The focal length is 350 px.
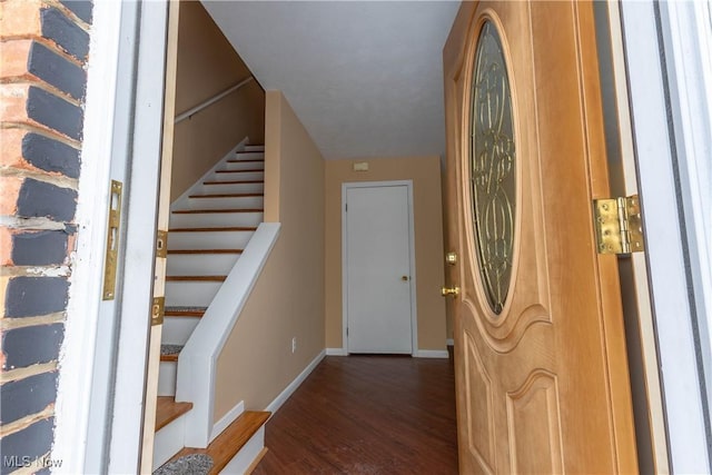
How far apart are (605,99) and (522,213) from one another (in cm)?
30

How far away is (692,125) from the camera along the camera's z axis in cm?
50

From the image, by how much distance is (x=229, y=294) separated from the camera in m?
1.92

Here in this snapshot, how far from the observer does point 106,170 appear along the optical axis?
536 mm

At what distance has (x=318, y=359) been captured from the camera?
12.1 ft

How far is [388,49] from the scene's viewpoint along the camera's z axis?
214 cm

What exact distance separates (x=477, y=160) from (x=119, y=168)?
3.57 ft

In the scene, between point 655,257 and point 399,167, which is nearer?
point 655,257

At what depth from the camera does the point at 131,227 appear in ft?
1.94

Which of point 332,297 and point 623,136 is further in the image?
point 332,297

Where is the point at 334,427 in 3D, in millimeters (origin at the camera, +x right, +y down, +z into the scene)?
(-136, 1190, 2182)

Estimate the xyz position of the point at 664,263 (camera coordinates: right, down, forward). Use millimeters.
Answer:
(473, 39, 535)

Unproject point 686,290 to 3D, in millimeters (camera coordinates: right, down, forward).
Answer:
(475, 77, 500)

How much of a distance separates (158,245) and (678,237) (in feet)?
2.90

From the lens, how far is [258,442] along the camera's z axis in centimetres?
185

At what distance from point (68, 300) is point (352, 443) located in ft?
6.21

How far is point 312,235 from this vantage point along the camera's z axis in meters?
3.55

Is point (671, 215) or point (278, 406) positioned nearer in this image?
point (671, 215)

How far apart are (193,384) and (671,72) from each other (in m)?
1.87

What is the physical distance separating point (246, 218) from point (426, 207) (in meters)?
2.15

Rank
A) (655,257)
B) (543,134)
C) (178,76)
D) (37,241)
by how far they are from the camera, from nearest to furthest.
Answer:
1. (37,241)
2. (655,257)
3. (543,134)
4. (178,76)

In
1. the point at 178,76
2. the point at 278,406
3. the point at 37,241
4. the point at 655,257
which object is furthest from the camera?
the point at 178,76

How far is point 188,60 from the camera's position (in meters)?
3.27
